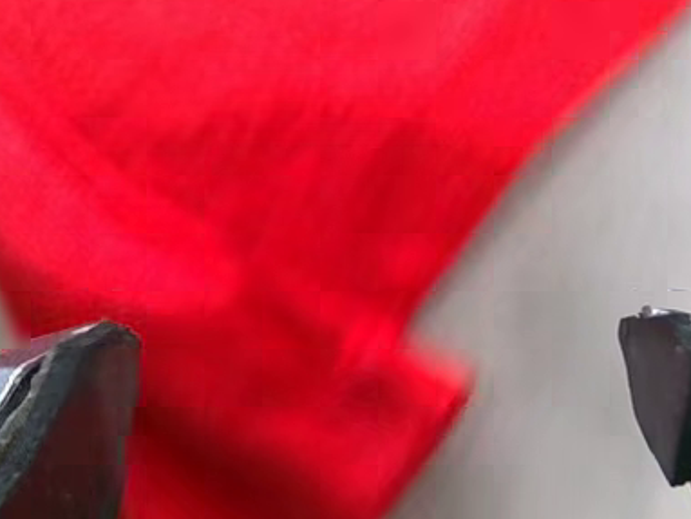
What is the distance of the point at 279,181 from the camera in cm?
14.4

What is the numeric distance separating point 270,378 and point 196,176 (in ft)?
0.166

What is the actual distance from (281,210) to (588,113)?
6.3 centimetres

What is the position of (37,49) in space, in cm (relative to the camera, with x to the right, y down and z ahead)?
(-7.9, -5.4, 17.9)

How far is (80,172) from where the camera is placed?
15.4cm

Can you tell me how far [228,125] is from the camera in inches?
6.02

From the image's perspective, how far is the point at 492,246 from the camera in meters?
0.132

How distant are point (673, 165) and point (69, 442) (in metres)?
0.113

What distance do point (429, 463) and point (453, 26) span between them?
9.0 cm

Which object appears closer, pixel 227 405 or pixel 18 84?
pixel 227 405

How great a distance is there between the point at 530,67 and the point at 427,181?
1.29 inches

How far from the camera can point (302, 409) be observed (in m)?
0.120

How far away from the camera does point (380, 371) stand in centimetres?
12.3

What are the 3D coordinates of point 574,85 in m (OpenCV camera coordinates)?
(0.045, -0.034, 0.142)

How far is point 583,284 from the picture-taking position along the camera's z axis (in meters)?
0.126

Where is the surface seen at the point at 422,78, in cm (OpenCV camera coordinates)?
(1.6, -3.7, 14.7)

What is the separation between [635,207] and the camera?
13.0 cm

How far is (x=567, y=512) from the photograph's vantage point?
111 mm

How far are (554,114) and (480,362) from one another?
0.052 m

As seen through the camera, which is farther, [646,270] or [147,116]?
[147,116]
